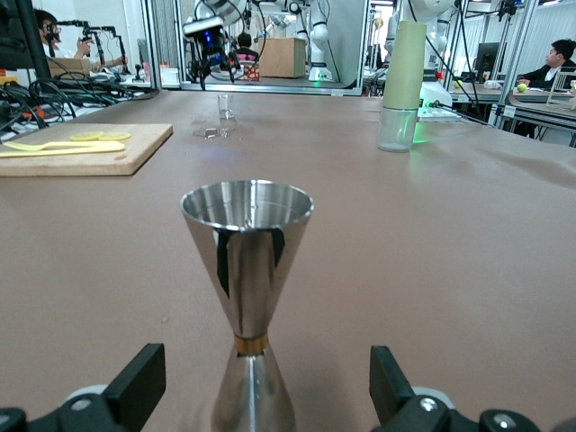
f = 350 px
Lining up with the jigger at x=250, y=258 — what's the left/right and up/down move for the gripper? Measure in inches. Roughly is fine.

0 in to the left / 2 in up

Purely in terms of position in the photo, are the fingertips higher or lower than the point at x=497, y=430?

Higher

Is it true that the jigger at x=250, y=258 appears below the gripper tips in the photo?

No

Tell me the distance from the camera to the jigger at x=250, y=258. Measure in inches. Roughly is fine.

Around 4 in

